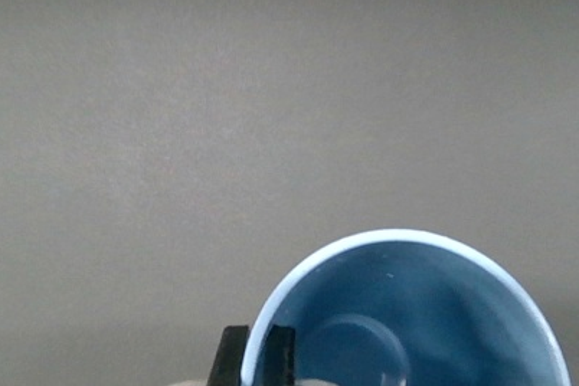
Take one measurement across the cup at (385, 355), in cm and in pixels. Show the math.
Real span ≈ 8.1 cm
Edges: (245, 353), (562, 359)
Span in the image = √((562 − 245)² + (359 − 353)²) = 317 px
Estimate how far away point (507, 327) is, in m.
0.157
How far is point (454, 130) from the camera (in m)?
0.342
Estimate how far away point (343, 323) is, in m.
0.220
